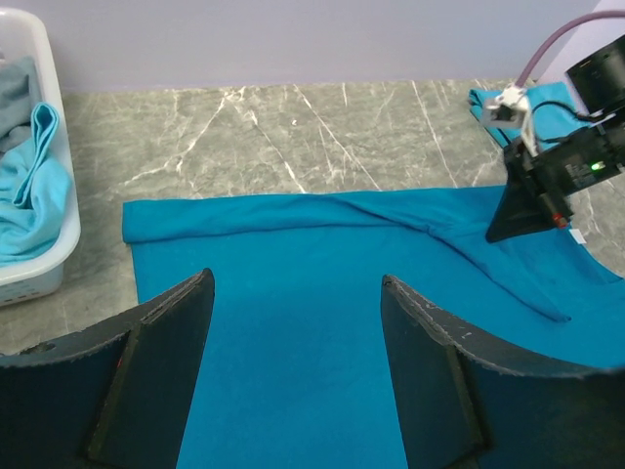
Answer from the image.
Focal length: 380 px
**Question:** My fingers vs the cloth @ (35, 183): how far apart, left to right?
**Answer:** 206mm left, approximately.

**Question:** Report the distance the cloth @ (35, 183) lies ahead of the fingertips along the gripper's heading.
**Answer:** Approx. 131mm.

